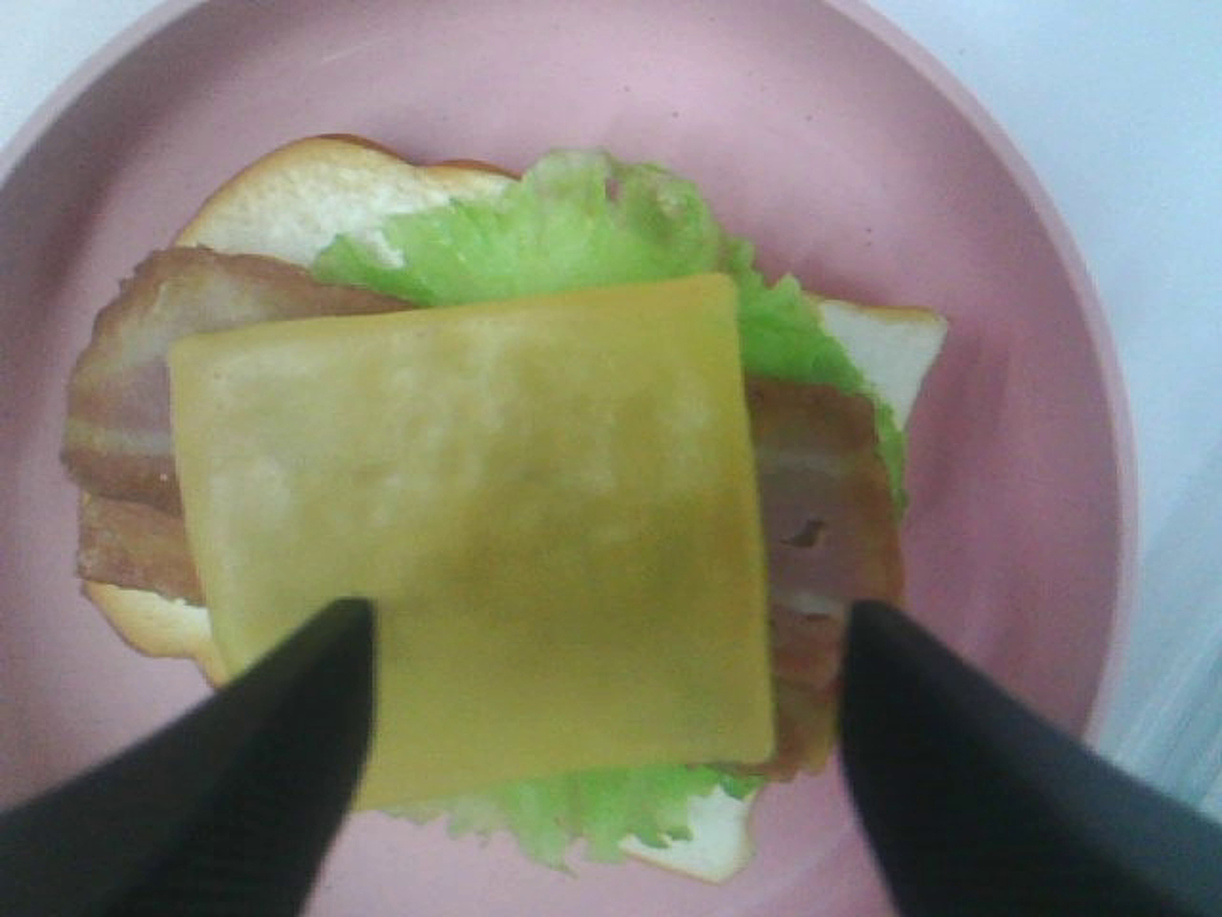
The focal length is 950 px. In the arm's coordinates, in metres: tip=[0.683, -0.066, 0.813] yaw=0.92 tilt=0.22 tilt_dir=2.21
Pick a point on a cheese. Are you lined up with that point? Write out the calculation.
Cheese: pixel (524, 472)
Spot straight below the gripper: (604, 632)
Gap right in the picture ≈ -0.011 m
Gap up in the picture ≈ 0.023 m
Picture right, in the arm's axes = (cos(yaw), sin(yaw)) = (cos(0.92), sin(0.92)) = (0.606, 0.796)
Picture up, in the arm's axes = (-sin(yaw), cos(yaw)) = (-0.796, 0.606)
Move = gap right × picture right + gap up × picture up = -0.011 × (0.606, 0.796) + 0.023 × (-0.796, 0.606) = (-0.025, 0.005) m
Target = tip + move = (0.683, -0.066) + (-0.025, 0.005) = (0.658, -0.061) m
Distance to move = √((-0.025)² + 0.005²) = 0.025 m
Lined up (within 0.02 m)? 0.025 ≥ 0.02, so no
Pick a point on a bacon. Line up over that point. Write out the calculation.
Bacon: pixel (184, 291)
Spot straight below the gripper: (604, 632)
Gap right in the picture ≈ -0.063 m
Gap up in the picture ≈ 0.046 m
Picture right, in the arm's axes = (cos(yaw), sin(yaw)) = (cos(0.92), sin(0.92)) = (0.606, 0.796)
Picture up, in the arm's axes = (-sin(yaw), cos(yaw)) = (-0.796, 0.606)
Move = gap right × picture right + gap up × picture up = -0.063 × (0.606, 0.796) + 0.046 × (-0.796, 0.606) = (-0.075, -0.022) m
Target = tip + move = (0.683, -0.066) + (-0.075, -0.022) = (0.608, -0.088) m
Distance to move = √((-0.075)² + (-0.022)²) = 0.078 m
Lined up before the move (within 0.02 m)? 0.078 ≥ 0.02, so no
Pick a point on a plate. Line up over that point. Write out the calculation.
Plate: pixel (833, 144)
Spot straight below the gripper: (604, 632)
Gap right in the picture ≈ 0.046 m
Gap up in the picture ≈ 0.074 m
Picture right, in the arm's axes = (cos(yaw), sin(yaw)) = (cos(0.92), sin(0.92)) = (0.606, 0.796)
Picture up, in the arm's axes = (-sin(yaw), cos(yaw)) = (-0.796, 0.606)
Move = gap right × picture right + gap up × picture up = 0.046 × (0.606, 0.796) + 0.074 × (-0.796, 0.606) = (-0.031, 0.081) m
Target = tip + move = (0.683, -0.066) + (-0.031, 0.081) = (0.652, 0.015) m
Distance to move = √((-0.031)² + 0.081²) = 0.087 m
Lined up before the move (within 0.02 m)? 0.087 ≥ 0.02, so no
